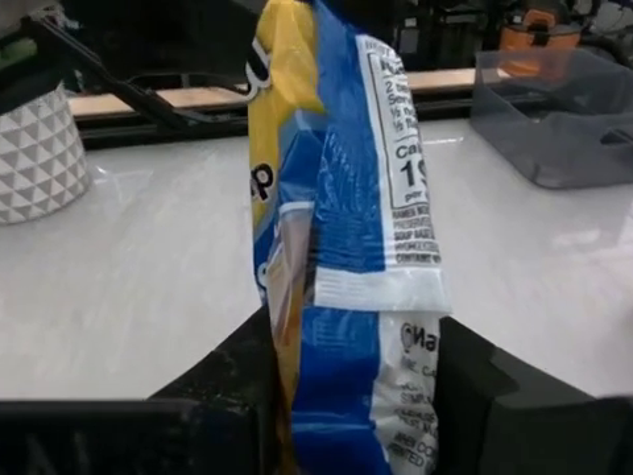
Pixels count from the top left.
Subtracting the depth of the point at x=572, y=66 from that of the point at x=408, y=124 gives -44.6 cm.
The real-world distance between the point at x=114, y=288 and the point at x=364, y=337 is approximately 29.8 cm.
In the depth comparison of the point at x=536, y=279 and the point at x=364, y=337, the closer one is the point at x=364, y=337.
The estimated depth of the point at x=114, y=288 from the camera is 31.8 cm.
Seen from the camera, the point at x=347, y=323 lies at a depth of 7.0 cm.
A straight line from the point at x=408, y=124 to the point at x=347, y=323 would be 4.2 cm long.
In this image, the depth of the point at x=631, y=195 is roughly 42.8 cm.
